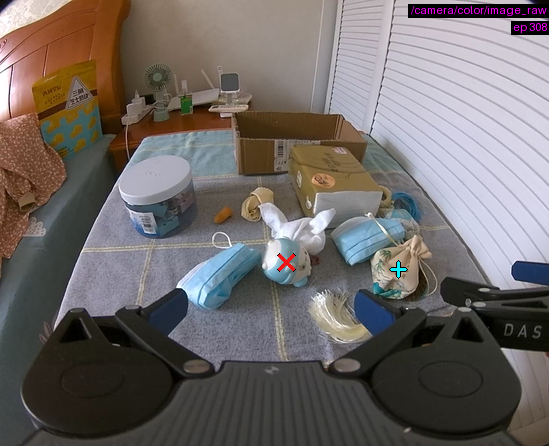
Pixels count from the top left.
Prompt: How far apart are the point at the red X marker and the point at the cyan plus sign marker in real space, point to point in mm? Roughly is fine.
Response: 119 mm

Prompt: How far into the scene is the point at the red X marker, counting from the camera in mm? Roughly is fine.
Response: 242 mm

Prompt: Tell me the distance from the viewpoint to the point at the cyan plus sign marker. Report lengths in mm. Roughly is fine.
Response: 244 mm

